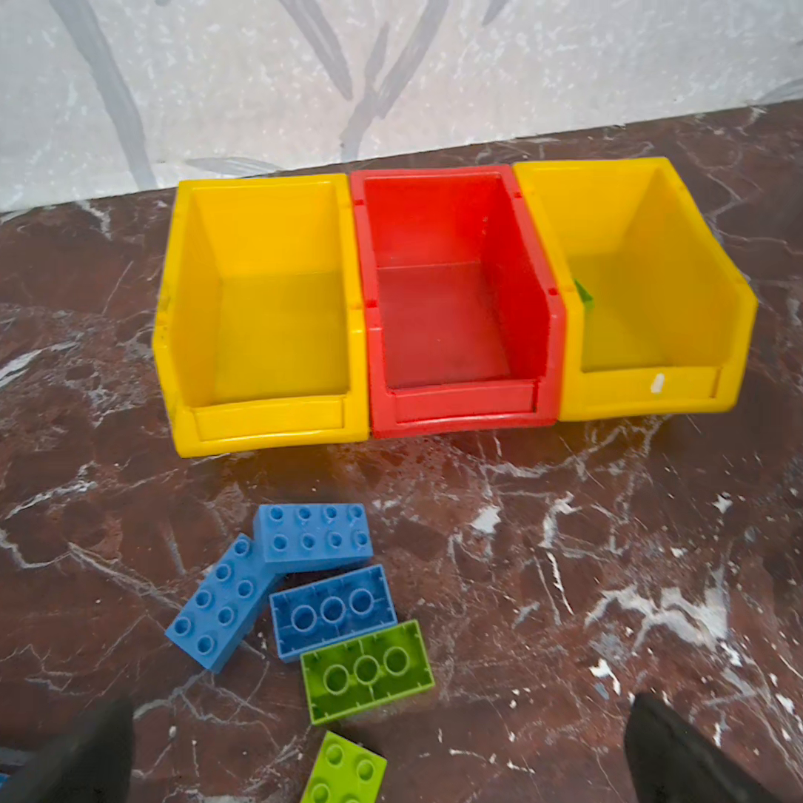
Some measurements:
Q1. Toward which side of the frame must the yellow bin at pixel (659, 300) be moved to get to the blue lego at pixel (338, 608)? Say left or right.
A1. left

Q2. In terms of the image's left and right, which way does the yellow bin at pixel (659, 300) go to reach the green brick at pixel (343, 787)?
A2. left

Q3. Hey, in this wrist-cam shot, is the yellow bin at pixel (659, 300) down or up from the green brick at pixel (343, 787)?
A3. up

Q4. If the robot picked up the blue lego at pixel (338, 608), which way would it have to carry it in the image to reach the green brick at pixel (343, 787), down or up?
A4. down

Q5. Which is true of the green brick at pixel (343, 787) compared with the yellow bin at pixel (659, 300): it is farther from the camera, or it is closer to the camera?
A5. closer

